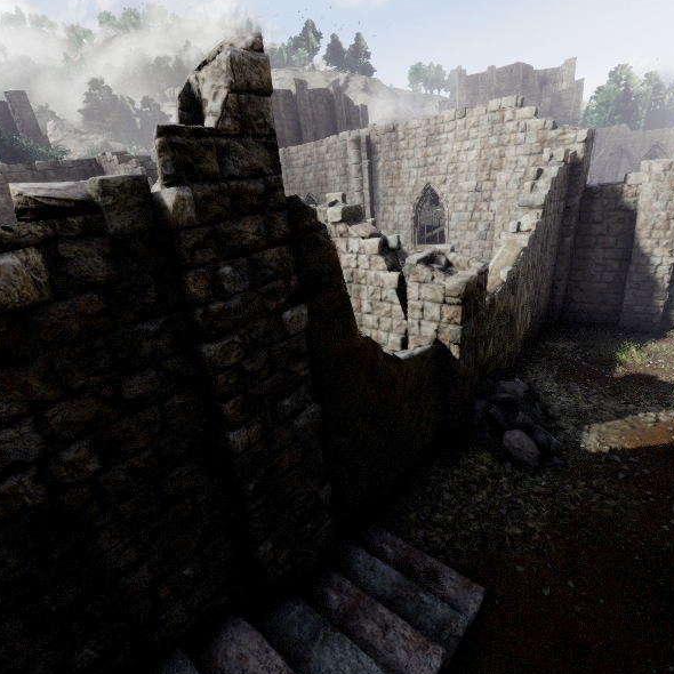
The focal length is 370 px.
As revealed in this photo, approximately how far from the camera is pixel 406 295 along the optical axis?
9.50 metres

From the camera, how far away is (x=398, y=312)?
9340 mm

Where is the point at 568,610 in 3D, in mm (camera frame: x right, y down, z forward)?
(3584, 4234, 5601)

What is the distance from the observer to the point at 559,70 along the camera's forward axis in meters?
69.4

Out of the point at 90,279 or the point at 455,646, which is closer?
the point at 90,279

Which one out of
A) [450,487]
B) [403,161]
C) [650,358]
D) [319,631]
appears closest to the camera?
[319,631]

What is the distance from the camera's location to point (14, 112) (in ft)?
113

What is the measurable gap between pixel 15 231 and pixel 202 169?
1.48 meters

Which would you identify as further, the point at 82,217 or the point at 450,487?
the point at 450,487

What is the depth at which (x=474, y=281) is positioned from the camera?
7.83m

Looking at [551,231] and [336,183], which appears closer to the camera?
[551,231]

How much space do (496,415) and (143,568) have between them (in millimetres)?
8369

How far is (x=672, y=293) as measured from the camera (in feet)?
46.8

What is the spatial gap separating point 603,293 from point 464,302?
11.5m

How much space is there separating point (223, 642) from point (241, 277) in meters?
4.65

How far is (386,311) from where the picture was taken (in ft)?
31.4

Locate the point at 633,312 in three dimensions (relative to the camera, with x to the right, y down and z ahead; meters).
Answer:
(12.09, -1.01, 14.79)

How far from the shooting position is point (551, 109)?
64.8 m

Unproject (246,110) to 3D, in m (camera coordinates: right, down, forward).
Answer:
(-0.87, -2.17, 3.51)

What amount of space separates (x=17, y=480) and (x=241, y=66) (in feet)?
13.3

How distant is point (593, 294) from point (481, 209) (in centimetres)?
599

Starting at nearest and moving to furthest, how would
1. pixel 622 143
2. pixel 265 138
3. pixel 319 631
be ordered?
1. pixel 265 138
2. pixel 319 631
3. pixel 622 143

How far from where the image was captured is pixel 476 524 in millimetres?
7159
